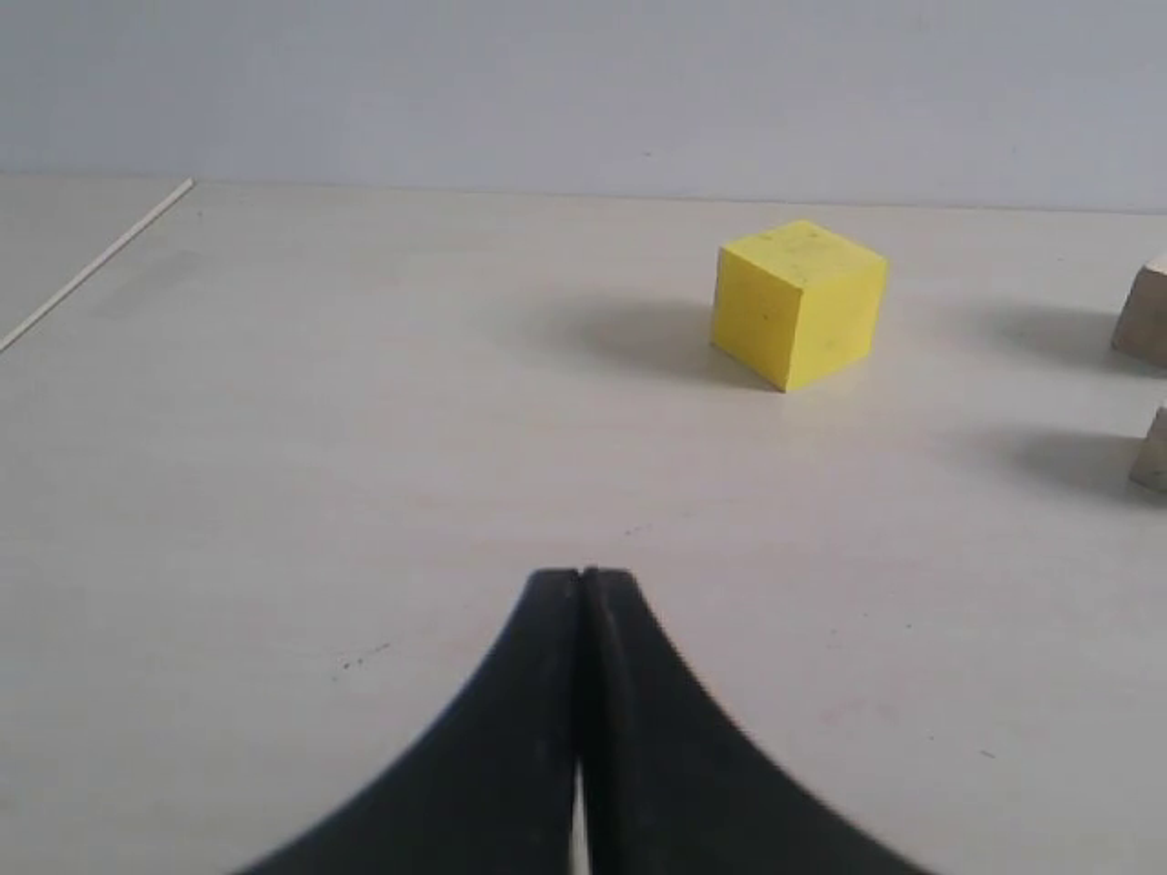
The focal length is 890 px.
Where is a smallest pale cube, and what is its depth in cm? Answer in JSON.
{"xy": [1149, 473], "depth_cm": 39.5}
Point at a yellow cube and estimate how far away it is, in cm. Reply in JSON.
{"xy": [799, 290], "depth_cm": 42.5}
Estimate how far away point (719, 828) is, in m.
0.064
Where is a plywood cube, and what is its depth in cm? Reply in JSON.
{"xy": [1140, 336], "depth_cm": 47.9}
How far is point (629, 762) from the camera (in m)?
0.074
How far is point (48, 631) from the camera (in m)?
0.336
